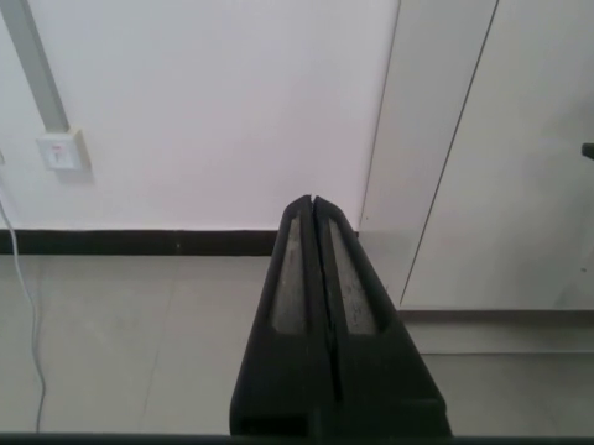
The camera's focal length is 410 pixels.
what is distance of the surface at (498,97) to the camera
I need it in mm. Format: JSON Answer: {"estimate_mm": 343}
Measure the surface at (140,389) to the surface at (152,381), straight line. I need it in mm. Format: JSON Answer: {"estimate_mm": 19}
I'd like the distance from the camera to the surface at (140,389). I need it in mm. Format: JSON Answer: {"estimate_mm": 530}
From where this photo was taken, how far away is the surface at (175,98), in mm? Format: JSON Answer: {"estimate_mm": 537}
